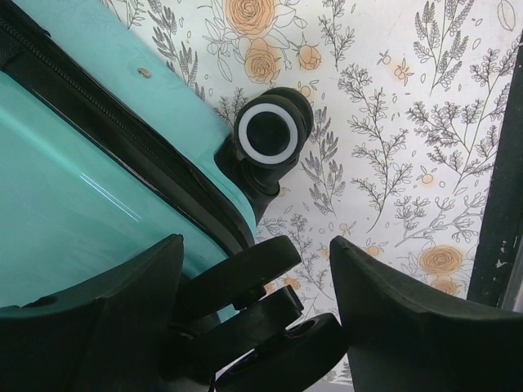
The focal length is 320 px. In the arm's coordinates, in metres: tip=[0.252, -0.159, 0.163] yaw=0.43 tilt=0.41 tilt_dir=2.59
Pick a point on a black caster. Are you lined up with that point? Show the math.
Black caster: at (261, 314)
Where the gripper would land: (255, 240)
Gap right in the picture: about 0.012 m
Gap up in the picture: about -0.002 m
Picture right, in the arm's axes = (cos(yaw), sin(yaw)) = (cos(0.43), sin(0.43)) = (0.909, 0.417)
Picture up, in the arm's axes = (-sin(yaw), cos(yaw)) = (-0.417, 0.909)
Move = gap right * picture right + gap up * picture up = 0.012 * (0.909, 0.417) + (-0.002) * (-0.417, 0.909) = (0.012, 0.003) m
Target = tip + move = (0.252, -0.159) + (0.012, 0.003) = (0.264, -0.156) m
Length of the move = sqrt(0.012^2 + 0.003^2) = 0.012 m
Lined up (within 0.02 m)? 0.012 < 0.02, so yes
